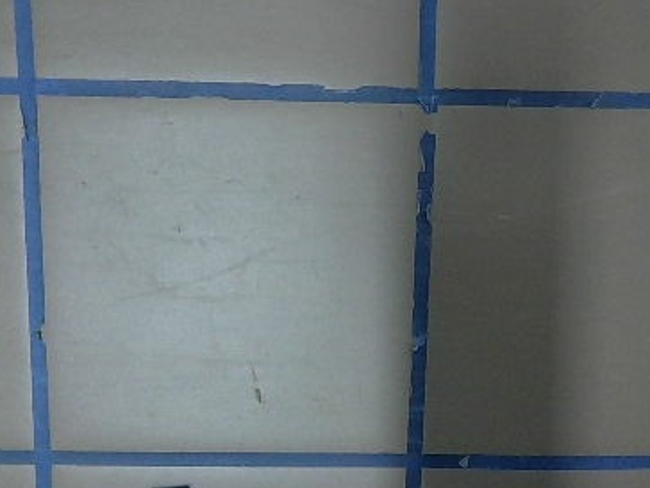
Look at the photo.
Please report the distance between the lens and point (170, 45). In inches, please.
19.5 in or so.
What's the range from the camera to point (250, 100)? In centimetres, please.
Maybe 50.2 cm.
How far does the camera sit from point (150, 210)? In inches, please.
Point (150, 210) sits about 20.5 in away.
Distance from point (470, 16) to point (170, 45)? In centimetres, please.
It's about 18.0 cm.
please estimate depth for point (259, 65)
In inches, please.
Its depth is about 19.6 in.
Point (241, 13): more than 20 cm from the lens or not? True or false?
true
